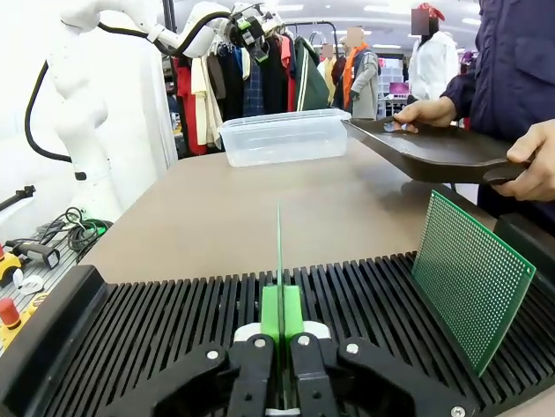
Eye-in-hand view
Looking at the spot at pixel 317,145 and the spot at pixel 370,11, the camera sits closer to the spot at pixel 317,145.
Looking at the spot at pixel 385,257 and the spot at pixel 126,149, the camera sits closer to the spot at pixel 385,257.
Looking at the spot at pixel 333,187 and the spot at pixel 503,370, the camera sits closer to the spot at pixel 503,370.
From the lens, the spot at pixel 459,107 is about 0.608 meters away.
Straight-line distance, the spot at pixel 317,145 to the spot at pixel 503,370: 0.657 meters.
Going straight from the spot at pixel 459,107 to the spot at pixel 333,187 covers 0.363 meters.
